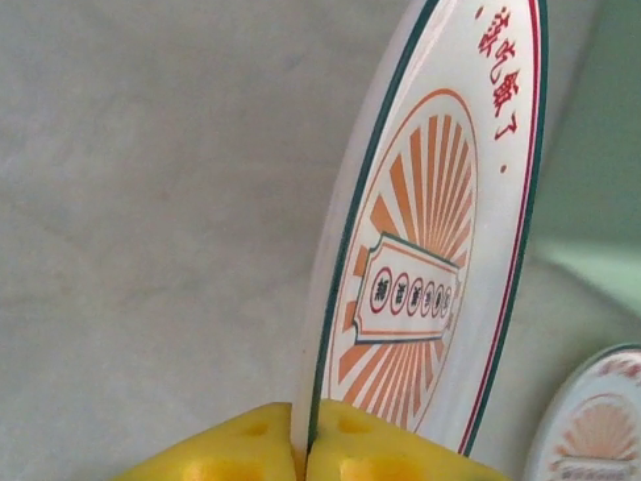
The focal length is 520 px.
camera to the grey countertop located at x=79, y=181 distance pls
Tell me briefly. Estimated at 19.9 cm.
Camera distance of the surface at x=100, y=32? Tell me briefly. Looks like 19.9 cm.
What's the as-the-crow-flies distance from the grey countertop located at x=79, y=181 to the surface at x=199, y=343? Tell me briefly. approx 8.5 cm
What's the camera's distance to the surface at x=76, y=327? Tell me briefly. Roughly 20.2 cm from the viewpoint.
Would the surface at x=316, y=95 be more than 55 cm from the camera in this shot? no
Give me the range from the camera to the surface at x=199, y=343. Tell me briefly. Maybe 22.7 cm.
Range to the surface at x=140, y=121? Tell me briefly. About 20.9 cm from the camera.
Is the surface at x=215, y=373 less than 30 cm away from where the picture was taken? yes
